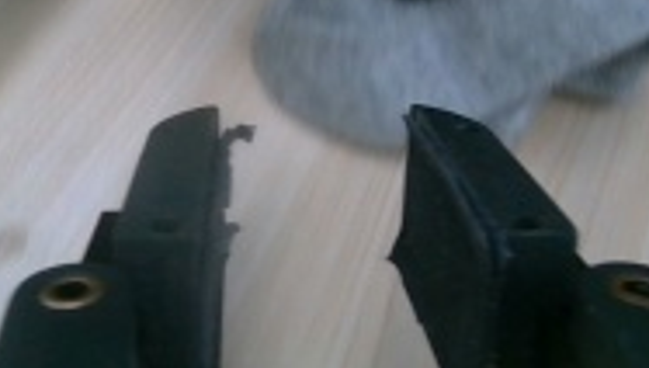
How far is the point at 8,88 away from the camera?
149mm

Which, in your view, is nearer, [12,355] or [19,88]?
[12,355]

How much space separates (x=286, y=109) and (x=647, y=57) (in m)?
0.08

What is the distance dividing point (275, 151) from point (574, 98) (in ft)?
0.26

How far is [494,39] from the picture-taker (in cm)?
16.3

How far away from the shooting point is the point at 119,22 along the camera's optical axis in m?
0.16

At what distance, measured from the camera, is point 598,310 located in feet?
0.23

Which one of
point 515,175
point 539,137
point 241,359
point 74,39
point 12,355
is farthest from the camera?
point 539,137

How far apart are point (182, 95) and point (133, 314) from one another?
0.10 m

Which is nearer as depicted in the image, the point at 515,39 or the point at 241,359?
the point at 241,359

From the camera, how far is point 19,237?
5.32 inches

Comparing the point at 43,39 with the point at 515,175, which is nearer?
the point at 515,175

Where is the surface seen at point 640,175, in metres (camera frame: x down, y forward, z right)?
(-0.002, 0.184, 0.073)

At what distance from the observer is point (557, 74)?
167mm

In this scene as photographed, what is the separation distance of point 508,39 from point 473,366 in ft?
0.32

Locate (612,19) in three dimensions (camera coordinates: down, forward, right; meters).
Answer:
(-0.035, 0.163, 0.060)

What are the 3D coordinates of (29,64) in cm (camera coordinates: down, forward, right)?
(-2.5, 15.3, -6.3)

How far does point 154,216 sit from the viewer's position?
76mm

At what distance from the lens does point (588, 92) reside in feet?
0.62

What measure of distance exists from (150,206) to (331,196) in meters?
0.08

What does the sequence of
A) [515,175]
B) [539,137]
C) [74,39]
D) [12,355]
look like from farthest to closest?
1. [539,137]
2. [74,39]
3. [515,175]
4. [12,355]

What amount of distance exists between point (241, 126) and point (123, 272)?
0.09 metres

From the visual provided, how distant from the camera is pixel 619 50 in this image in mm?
168
